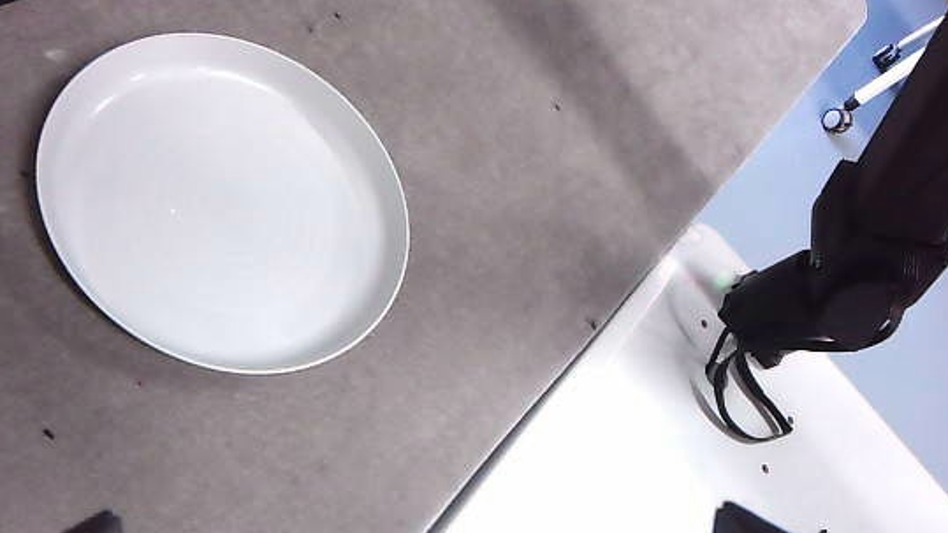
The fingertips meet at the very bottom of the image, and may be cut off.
- Is the plate at x=226, y=211 to the gripper's left or to its right?
- left
- What forward distance along the gripper's axis separates the fingertips from the plate at x=226, y=211 in centimeters?
- roughly 30.4 cm
